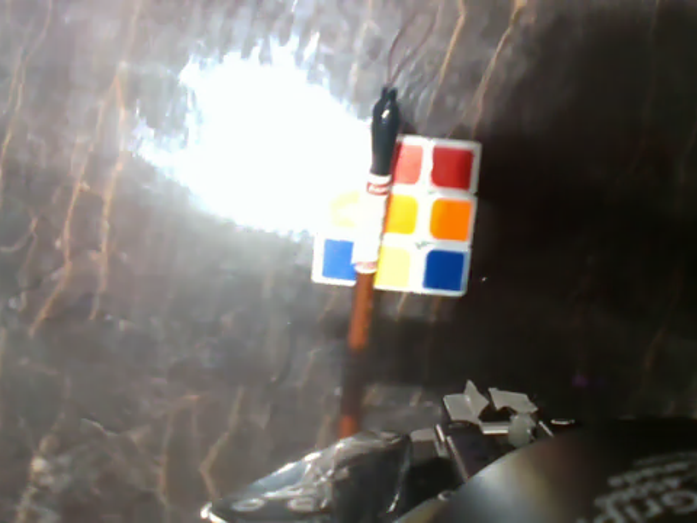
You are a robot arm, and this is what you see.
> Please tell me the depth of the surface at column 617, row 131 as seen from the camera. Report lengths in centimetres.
The surface at column 617, row 131 sits about 27.8 cm away.
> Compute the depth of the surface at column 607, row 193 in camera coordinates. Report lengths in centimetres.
Somewhere near 28.2 cm.
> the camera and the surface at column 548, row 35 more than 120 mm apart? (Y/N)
Y
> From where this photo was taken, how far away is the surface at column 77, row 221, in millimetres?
I'd say 287 mm.
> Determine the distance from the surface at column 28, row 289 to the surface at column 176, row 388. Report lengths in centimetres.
Looks like 7.7 cm.
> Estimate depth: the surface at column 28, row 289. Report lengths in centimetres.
About 29.2 cm from the camera.
